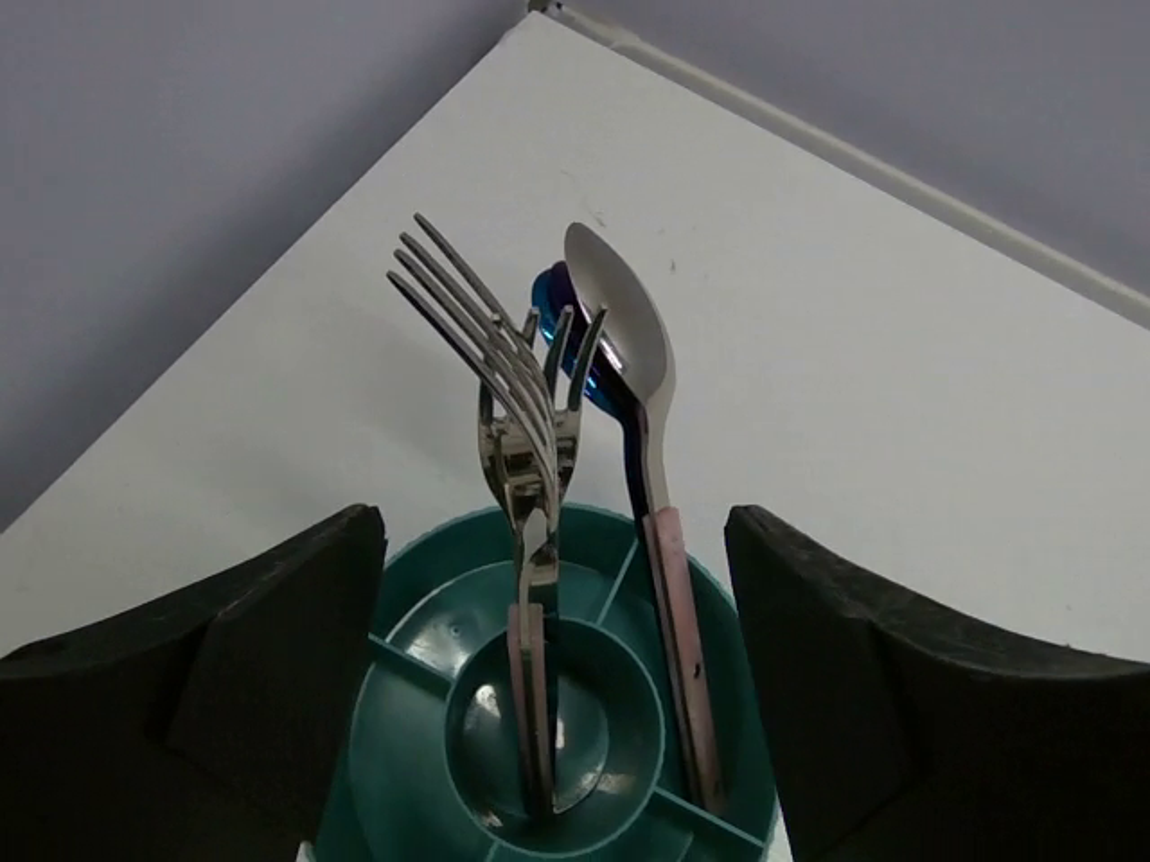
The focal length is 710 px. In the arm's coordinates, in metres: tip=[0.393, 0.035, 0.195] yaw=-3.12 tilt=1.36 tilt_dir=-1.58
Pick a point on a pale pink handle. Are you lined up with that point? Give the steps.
Pale pink handle: pixel (660, 528)
Spot straight below the gripper: (543, 553)
Gap right in the image ≈ 0.042 m
Gap up in the image ≈ 0.024 m
Image right, in the arm's axes = (cos(yaw), sin(yaw)) = (cos(-3.12), sin(-3.12)) = (-1.000, -0.022)
Image up, in the arm's axes = (-sin(yaw), cos(yaw)) = (0.022, -1.000)
Move = gap right × image right + gap up × image up = 0.042 × (-1.000, -0.022) + 0.024 × (0.022, -1.000) = (-0.041, -0.025) m
New position = tip + move = (0.393, 0.035) + (-0.041, -0.025) = (0.352, 0.010) m
Distance to move = √((-0.041)² + (-0.025)²) = 0.048 m
Lined up (within 0.02 m)? 0.048 ≥ 0.02, so no
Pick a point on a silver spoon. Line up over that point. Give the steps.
Silver spoon: pixel (633, 360)
Spot straight below the gripper: (543, 553)
Gap right in the image ≈ 0.028 m
Gap up in the image ≈ 0.068 m
Image right, in the arm's axes = (cos(yaw), sin(yaw)) = (cos(-3.12), sin(-3.12)) = (-1.000, -0.022)
Image up, in the arm's axes = (-sin(yaw), cos(yaw)) = (0.022, -1.000)
Move = gap right × image right + gap up × image up = 0.028 × (-1.000, -0.022) + 0.068 × (0.022, -1.000) = (-0.027, -0.069) m
New position = tip + move = (0.393, 0.035) + (-0.027, -0.069) = (0.366, -0.034) m
Distance to move = √((-0.027)² + (-0.069)²) = 0.074 m
Lined up before moving (within 0.02 m)? 0.074 ≥ 0.02, so no
